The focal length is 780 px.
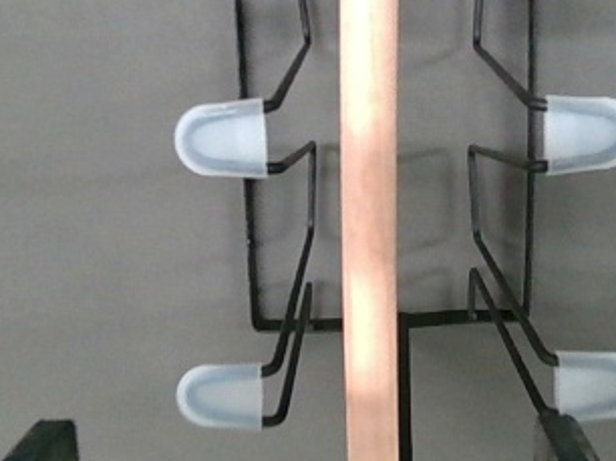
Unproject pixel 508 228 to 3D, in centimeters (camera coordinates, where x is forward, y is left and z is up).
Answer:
(35.9, -9.3, 0.1)

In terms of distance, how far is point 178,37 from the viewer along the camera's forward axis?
0.350 metres

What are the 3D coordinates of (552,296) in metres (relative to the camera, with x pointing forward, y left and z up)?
(0.365, -0.116, -0.031)

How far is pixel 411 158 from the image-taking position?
35.5 cm

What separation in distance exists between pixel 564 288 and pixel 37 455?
280mm

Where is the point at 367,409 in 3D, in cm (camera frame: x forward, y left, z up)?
(19.6, -1.5, -4.4)

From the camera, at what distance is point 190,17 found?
13.67 inches

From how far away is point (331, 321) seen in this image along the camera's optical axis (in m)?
0.377

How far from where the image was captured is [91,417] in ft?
1.326

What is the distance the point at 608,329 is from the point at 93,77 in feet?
0.880

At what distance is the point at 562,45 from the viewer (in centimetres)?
33.5

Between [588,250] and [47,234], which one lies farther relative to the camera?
[47,234]

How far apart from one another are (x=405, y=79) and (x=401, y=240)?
0.246 ft

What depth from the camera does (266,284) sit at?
37.7 cm

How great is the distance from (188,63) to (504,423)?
230 millimetres

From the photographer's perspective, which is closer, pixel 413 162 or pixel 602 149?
pixel 602 149

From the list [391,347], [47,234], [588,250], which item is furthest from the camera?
[47,234]

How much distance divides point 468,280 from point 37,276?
207mm

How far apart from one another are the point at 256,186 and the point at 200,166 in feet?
0.505

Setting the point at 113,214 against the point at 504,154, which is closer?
the point at 504,154

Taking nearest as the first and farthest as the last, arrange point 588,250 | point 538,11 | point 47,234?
1. point 538,11
2. point 588,250
3. point 47,234

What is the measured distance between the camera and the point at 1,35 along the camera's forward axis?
35.8 cm

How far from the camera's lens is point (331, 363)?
1.262 ft
